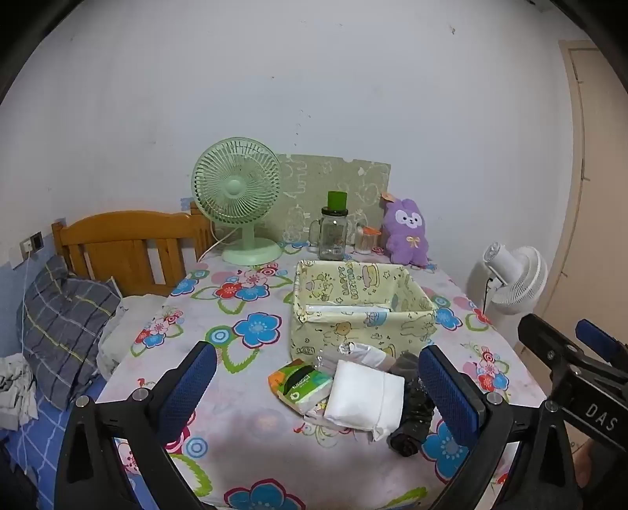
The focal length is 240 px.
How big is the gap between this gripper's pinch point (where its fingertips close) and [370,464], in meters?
0.195

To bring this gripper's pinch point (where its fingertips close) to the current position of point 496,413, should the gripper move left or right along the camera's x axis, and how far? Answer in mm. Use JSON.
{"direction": "right", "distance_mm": 60}

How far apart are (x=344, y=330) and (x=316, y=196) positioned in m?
0.537

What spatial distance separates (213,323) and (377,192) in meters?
0.615

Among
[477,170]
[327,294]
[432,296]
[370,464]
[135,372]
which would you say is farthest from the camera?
[477,170]

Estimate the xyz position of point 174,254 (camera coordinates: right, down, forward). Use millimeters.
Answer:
(-507, -71, 751)

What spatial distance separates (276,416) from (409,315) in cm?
20.9

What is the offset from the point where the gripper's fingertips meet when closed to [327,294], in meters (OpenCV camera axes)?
(0.020, 0.001, 0.309)

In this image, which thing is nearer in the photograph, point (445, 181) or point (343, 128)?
point (343, 128)

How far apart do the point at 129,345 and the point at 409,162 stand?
3.095ft

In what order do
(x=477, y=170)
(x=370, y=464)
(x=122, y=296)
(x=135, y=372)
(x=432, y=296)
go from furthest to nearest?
(x=122, y=296)
(x=477, y=170)
(x=432, y=296)
(x=135, y=372)
(x=370, y=464)

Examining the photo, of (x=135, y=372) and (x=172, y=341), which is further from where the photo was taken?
(x=172, y=341)

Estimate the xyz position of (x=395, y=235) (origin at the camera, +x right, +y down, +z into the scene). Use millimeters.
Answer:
(231, -113, 677)

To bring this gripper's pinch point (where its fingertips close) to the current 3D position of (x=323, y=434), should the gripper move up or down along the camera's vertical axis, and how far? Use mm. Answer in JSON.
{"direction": "down", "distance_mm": 150}

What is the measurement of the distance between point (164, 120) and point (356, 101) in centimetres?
62.7

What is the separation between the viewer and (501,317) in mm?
1019

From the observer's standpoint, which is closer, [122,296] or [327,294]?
[327,294]

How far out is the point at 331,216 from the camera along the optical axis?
62.1 centimetres

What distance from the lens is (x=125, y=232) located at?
693 millimetres

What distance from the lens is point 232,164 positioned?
0.461 m

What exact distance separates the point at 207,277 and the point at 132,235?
47.8cm

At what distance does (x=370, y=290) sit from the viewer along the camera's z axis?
1.447 ft

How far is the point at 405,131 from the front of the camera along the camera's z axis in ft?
2.092

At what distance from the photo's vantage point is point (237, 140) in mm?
445

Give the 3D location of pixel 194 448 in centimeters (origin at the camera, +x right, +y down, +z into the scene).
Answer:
(-13.8, 19.7, 19.3)

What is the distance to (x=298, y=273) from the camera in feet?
1.242

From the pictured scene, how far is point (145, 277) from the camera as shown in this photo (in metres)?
0.786
